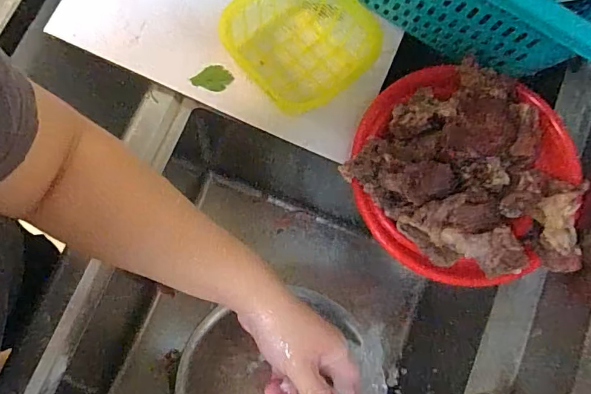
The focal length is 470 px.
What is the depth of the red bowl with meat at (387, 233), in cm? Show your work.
Edge pixels: (350, 183), (580, 181)
Actual size ≈ 27.4 cm
Apparent size = √((580 − 350)² + (183 − 181)²) = 230 px
Distance from the camera = focal length × actual size ÷ apparent size = 470 × 27.4 ÷ 230 = 56.0 cm
